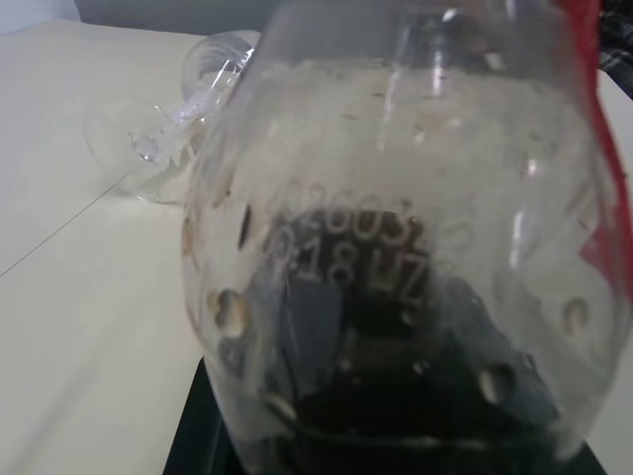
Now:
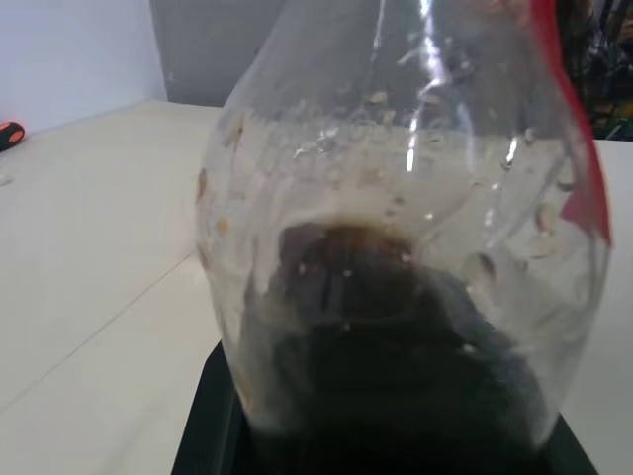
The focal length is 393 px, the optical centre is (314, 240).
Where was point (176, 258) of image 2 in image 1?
[90, 196]
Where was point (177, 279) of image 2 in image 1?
[91, 219]
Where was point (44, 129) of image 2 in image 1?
out of view
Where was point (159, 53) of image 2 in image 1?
out of view
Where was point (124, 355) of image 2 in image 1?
[28, 305]
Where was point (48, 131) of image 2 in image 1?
out of view
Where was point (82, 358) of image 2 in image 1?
out of view
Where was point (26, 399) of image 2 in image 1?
out of view
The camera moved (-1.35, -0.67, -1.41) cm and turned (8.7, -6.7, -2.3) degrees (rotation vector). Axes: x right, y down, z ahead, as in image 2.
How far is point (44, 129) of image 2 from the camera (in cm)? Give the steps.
Same point in image 1: out of view, so can't triangulate
Depth by eye ≈ 55.7 cm
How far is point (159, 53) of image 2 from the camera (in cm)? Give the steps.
Same point in image 1: out of view, so can't triangulate
Depth by eye ≈ 73.0 cm
